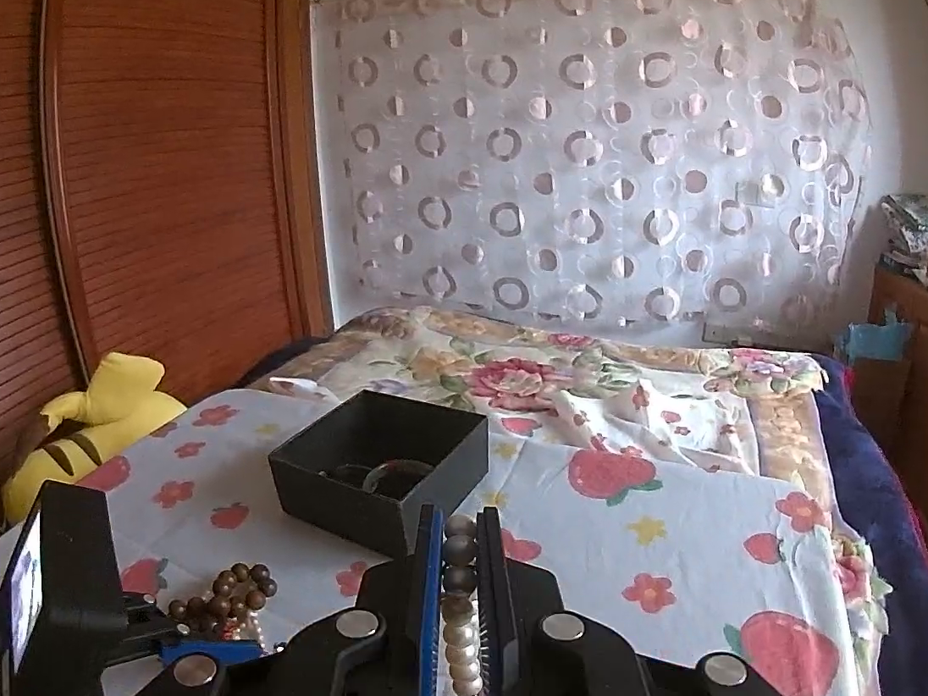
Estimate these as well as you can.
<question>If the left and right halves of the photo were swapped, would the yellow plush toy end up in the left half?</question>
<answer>No.</answer>
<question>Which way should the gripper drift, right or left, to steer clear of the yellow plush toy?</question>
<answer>Right.</answer>
